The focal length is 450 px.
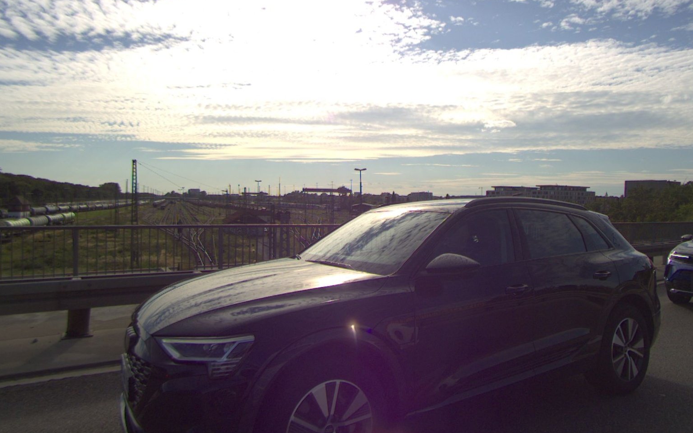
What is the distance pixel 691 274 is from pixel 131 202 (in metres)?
58.4

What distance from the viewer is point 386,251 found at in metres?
4.64

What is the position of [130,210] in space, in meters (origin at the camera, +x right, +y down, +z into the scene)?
(-26.84, -0.76, 55.61)

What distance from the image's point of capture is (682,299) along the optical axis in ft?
25.3

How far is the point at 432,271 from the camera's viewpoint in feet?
8.80

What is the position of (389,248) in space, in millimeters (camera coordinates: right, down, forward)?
(447, 313, 4586)

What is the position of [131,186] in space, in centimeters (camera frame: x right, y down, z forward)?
(-2668, -358, 5547)

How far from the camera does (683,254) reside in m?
7.18

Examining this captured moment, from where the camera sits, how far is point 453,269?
264cm

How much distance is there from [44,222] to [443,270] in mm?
6855

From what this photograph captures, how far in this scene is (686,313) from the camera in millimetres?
6850

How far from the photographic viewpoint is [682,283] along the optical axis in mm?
7277

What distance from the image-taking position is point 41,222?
710 cm

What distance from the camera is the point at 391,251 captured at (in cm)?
452

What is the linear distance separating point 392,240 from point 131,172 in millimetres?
57882
